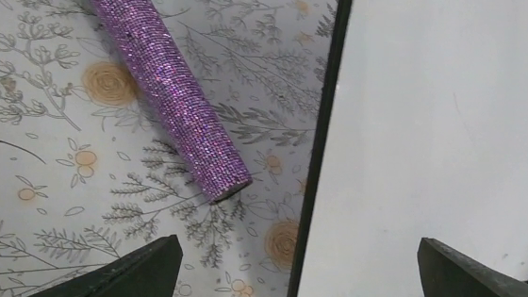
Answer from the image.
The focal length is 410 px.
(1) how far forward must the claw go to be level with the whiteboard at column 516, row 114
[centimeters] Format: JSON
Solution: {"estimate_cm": 13.3}
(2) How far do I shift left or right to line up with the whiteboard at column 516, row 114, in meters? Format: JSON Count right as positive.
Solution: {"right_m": 0.144}
